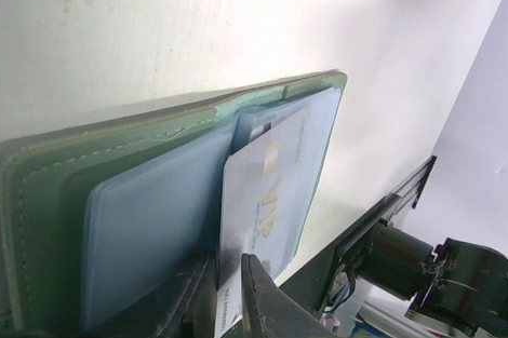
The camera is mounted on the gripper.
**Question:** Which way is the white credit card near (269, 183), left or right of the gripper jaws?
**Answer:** right

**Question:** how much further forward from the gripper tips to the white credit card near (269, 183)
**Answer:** 2.3 cm

